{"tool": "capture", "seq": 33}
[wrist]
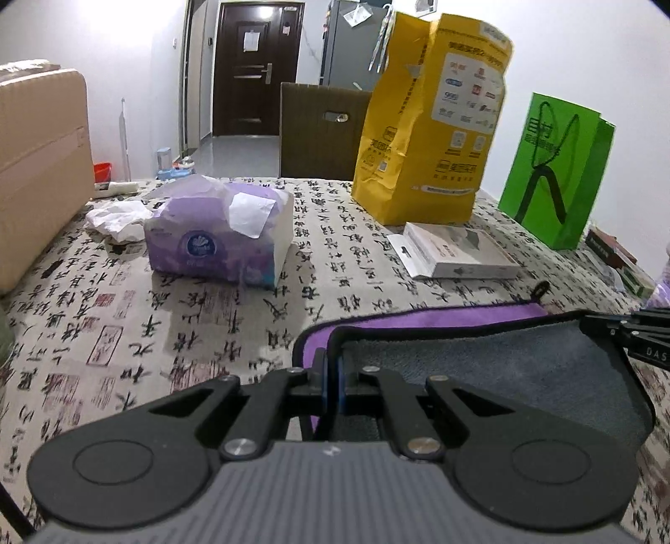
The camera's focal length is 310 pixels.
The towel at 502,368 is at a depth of 0.21 m.
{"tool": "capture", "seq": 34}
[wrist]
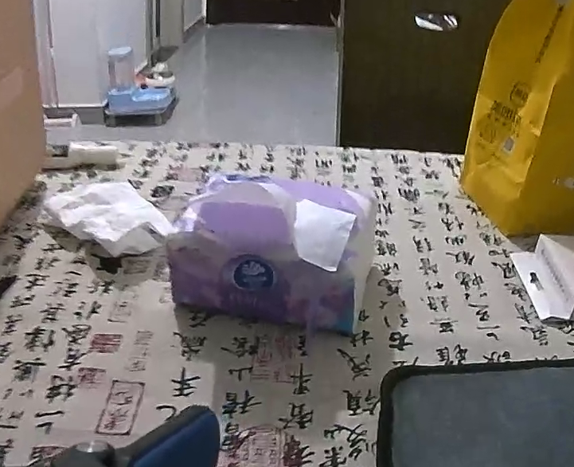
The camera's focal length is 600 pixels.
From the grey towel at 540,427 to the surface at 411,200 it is 0.30 m.
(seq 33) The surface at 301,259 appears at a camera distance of 0.33 m.
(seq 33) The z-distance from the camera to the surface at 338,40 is 2.19 m.
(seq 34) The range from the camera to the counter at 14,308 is 0.42 m.
